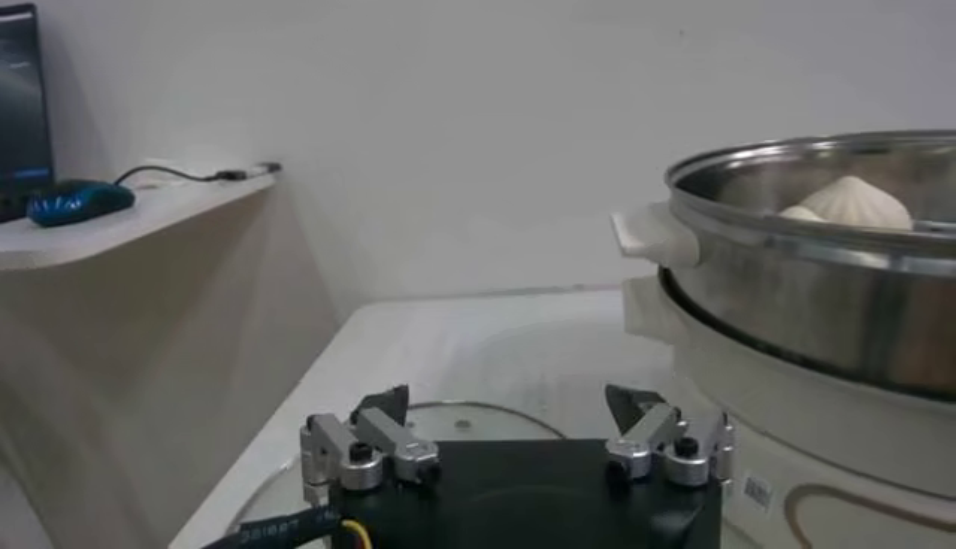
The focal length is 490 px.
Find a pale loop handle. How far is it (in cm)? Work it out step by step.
Location: (655, 239)
Edge pixels: (620, 249), (691, 229)
Size in the image = √((691 − 620)² + (249 − 229)²) = 74 px
Physical size ≈ 4.2 cm
Depth = focal length × physical size ÷ size in the image = 490 × 4.2 ÷ 74 = 27.8 cm
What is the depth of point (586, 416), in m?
0.450
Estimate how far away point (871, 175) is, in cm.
40.0
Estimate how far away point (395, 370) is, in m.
0.561
